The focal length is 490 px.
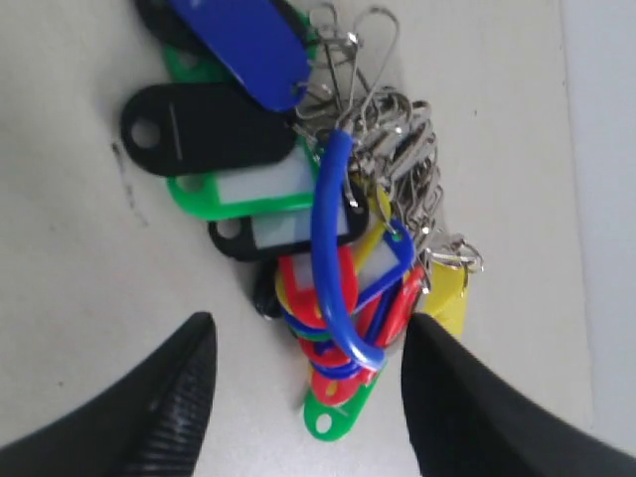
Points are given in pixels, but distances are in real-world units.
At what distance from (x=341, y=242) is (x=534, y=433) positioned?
7.8cm

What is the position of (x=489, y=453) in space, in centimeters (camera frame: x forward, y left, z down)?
(7.0, -2.4, 3.3)

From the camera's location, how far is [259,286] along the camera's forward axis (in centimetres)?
15.5

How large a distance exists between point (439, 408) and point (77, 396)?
88 mm

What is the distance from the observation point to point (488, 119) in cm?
23.5

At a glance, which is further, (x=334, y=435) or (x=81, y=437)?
(x=334, y=435)

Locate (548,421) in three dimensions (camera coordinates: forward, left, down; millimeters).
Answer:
(75, -35, 31)

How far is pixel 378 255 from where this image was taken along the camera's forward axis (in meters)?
0.154

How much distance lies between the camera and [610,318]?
1.270ft

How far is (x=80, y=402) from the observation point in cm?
12.4

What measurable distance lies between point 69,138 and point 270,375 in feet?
0.329

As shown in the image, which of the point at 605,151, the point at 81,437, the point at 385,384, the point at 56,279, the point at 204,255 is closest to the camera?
the point at 81,437

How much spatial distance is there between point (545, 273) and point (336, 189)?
0.246 m

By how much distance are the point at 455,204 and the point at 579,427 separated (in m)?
0.351

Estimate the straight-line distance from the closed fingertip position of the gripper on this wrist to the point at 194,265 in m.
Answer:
0.043

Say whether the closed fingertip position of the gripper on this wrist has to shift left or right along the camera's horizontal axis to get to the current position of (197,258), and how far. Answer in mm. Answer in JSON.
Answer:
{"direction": "left", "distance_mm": 33}

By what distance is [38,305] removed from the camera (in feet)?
0.370

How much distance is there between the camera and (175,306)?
13.7 centimetres

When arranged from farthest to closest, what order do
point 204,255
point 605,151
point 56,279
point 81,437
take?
point 605,151 → point 204,255 → point 56,279 → point 81,437

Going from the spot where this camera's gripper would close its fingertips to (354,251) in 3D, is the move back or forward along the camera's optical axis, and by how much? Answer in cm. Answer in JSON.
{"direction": "forward", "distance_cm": 2.8}

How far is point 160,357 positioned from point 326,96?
0.270 feet

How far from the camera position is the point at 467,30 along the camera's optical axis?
0.209m

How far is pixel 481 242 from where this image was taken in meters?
0.255

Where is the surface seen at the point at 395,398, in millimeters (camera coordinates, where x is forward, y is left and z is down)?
(227, -36, 83)

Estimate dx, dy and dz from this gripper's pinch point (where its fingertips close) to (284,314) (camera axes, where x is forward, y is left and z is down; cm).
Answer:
(3.4, 0.9, -0.2)

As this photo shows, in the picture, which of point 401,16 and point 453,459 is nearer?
point 453,459
